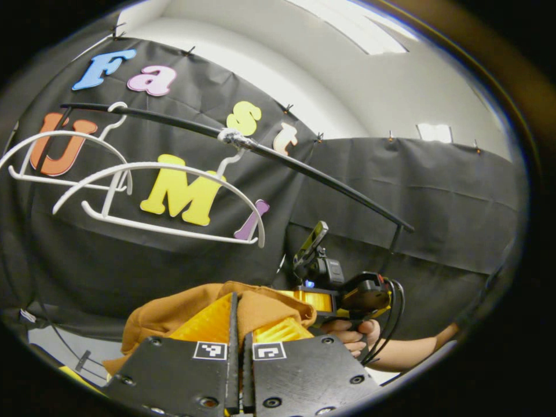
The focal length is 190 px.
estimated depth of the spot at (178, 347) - 5.2 cm.
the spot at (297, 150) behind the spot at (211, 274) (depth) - 24.9 cm.
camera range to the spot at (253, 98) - 84.4 cm.
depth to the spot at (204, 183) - 73.1 cm.
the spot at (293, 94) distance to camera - 108.2 cm.
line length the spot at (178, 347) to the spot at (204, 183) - 75.4 cm.
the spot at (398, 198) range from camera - 70.7 cm.
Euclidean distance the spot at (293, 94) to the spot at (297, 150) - 52.1 cm.
